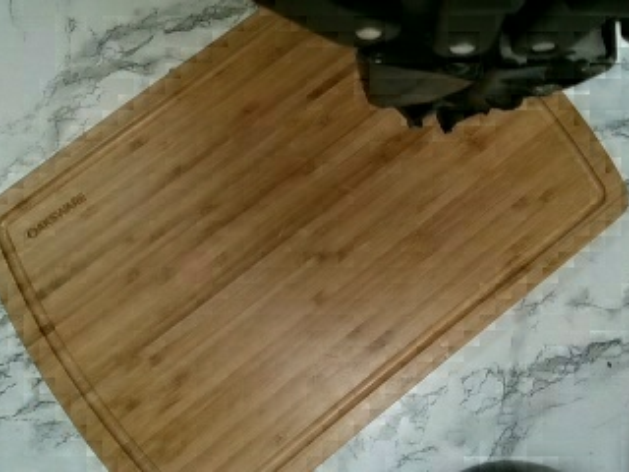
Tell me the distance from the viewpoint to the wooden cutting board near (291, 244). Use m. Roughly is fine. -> approximately 0.44m
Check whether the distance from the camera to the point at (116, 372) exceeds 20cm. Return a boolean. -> true
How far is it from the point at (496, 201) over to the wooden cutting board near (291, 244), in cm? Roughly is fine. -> approximately 15cm
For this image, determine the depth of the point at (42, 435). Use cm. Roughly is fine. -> approximately 43cm
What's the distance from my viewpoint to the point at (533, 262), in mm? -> approximately 432mm
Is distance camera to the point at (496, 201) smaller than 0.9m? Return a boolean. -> true
